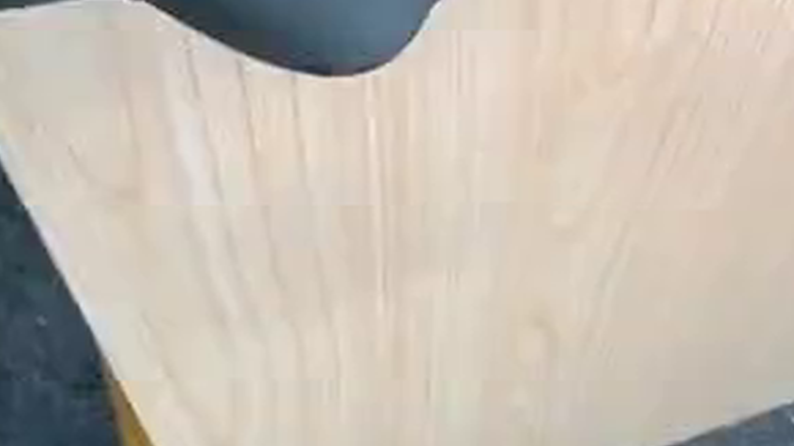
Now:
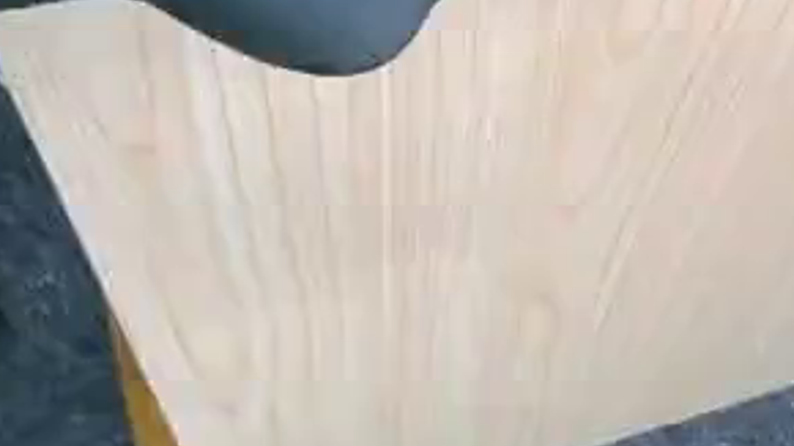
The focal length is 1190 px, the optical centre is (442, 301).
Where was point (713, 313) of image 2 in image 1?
[710, 332]
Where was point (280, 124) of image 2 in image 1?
[265, 151]
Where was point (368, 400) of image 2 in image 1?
[366, 434]
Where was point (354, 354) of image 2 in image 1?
[350, 388]
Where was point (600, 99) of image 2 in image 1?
[590, 124]
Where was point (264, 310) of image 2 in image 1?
[257, 348]
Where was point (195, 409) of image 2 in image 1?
out of view
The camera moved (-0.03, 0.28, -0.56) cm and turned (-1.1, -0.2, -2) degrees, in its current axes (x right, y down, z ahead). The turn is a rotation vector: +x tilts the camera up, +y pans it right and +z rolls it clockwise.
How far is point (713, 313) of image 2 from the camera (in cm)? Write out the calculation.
Match in image 1: (710, 332)
Lens distortion: small
Corrected for the turn = (710, 332) rotated by (1.1, 0.2, 2) degrees = (713, 319)
Disparity in y = 319 − 313 = 6 px, too small to triangulate
Depth by eye ≈ 64.3 cm
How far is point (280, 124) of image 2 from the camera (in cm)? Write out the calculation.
Match in image 1: (265, 151)
Lens distortion: small
Corrected for the turn = (265, 151) rotated by (1.1, 0.2, 2) degrees = (275, 122)
Disparity in x = 275 − 280 = -5 px, too small to triangulate
Depth by eye ≈ 36.2 cm
